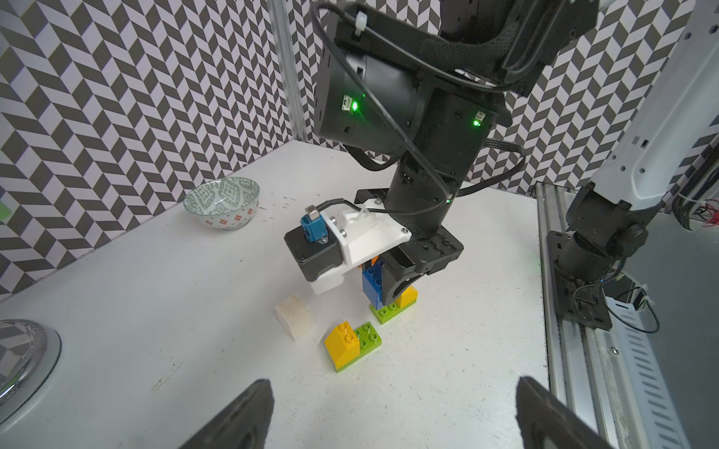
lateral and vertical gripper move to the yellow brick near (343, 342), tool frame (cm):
left 4.0, down 13.6
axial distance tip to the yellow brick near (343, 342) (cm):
14.0
